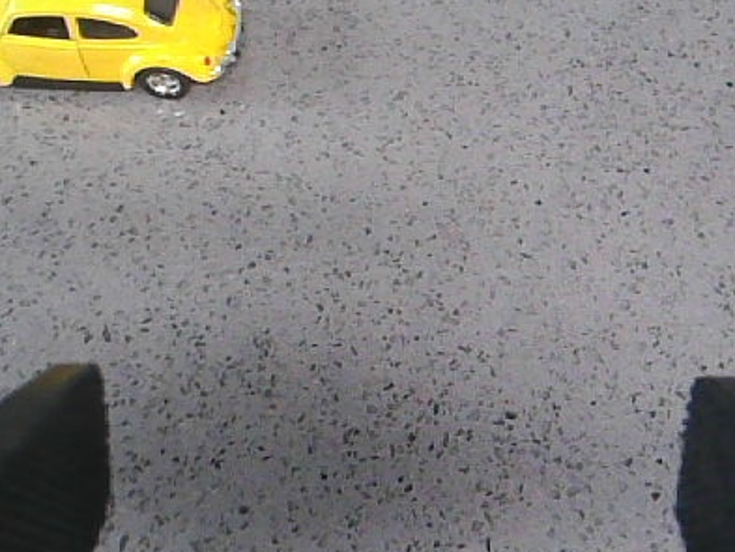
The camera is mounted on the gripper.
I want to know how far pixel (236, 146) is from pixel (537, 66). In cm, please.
11.5cm.
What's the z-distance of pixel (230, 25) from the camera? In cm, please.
32.8cm.
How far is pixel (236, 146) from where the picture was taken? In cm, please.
32.0cm.
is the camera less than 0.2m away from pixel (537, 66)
No.
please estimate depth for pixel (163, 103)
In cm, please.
33.0cm.
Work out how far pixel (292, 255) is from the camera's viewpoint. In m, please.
0.300m.
